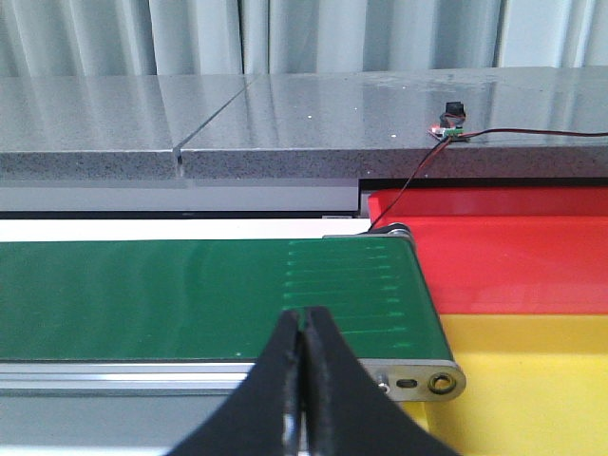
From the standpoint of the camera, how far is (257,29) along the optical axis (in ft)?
3.712

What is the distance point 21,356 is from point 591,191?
1.950 ft

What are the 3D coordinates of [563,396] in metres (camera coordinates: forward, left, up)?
(0.326, -0.182, -0.124)

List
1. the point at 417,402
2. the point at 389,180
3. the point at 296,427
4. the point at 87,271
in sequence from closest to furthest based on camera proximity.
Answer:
the point at 296,427 → the point at 417,402 → the point at 87,271 → the point at 389,180

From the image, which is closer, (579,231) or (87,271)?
(87,271)

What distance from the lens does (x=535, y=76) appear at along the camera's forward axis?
987 mm

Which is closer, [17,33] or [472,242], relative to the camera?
[472,242]

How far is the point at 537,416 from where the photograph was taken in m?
0.312

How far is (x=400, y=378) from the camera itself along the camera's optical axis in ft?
0.887

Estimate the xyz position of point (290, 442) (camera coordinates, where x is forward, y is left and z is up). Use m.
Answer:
(0.064, 0.001, -0.030)

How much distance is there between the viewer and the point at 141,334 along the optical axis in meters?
0.303

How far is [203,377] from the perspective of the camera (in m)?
0.281

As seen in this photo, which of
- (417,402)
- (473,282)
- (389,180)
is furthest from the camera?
(389,180)

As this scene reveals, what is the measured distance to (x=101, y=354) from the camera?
0.945ft

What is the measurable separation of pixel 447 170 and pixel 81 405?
17.30 inches

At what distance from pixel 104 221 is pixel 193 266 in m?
0.304

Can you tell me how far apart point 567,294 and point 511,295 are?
4.9 centimetres

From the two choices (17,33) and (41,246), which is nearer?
(41,246)

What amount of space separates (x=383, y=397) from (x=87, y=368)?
0.258m

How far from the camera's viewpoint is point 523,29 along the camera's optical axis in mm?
1087

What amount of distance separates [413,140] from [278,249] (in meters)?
0.270

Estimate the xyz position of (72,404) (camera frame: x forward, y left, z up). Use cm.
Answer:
(30.7, 14.8, -12.2)

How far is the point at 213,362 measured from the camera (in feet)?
0.918
